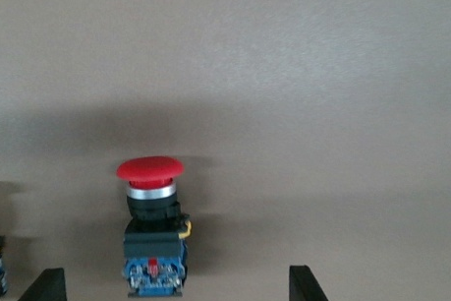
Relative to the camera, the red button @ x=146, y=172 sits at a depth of 9 inches.
